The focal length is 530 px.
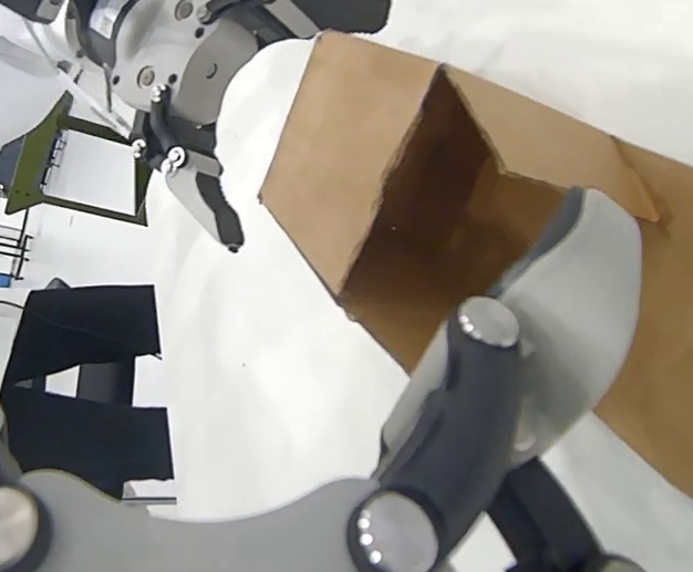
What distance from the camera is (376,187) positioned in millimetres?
167

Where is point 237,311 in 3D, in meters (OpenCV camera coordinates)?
(-0.088, 0.020, 0.432)

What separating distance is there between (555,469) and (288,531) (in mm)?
162

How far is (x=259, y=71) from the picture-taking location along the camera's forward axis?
0.43 meters

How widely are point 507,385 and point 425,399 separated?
1.2cm

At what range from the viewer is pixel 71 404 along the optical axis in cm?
91.8

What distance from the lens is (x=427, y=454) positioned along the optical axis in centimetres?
7.7

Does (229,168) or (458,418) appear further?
(229,168)

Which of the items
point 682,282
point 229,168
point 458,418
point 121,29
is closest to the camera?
point 458,418

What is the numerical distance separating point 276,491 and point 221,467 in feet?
0.29

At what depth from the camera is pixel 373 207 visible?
168 mm

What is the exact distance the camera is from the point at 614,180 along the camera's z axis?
166mm

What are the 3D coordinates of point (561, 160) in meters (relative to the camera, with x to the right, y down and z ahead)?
(0.059, -0.035, 0.153)

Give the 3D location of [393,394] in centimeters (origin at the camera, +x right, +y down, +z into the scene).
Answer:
(2.1, 4.9, 27.7)

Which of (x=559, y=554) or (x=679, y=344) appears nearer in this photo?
(x=559, y=554)

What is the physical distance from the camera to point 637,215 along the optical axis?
166mm

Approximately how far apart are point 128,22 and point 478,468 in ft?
0.80

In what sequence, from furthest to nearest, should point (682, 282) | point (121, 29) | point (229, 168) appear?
point (229, 168)
point (121, 29)
point (682, 282)

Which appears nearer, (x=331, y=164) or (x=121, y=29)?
(x=331, y=164)

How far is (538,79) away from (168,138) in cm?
16.0

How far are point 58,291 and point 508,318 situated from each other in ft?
3.31

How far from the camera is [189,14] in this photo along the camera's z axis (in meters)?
0.22

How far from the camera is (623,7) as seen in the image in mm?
188
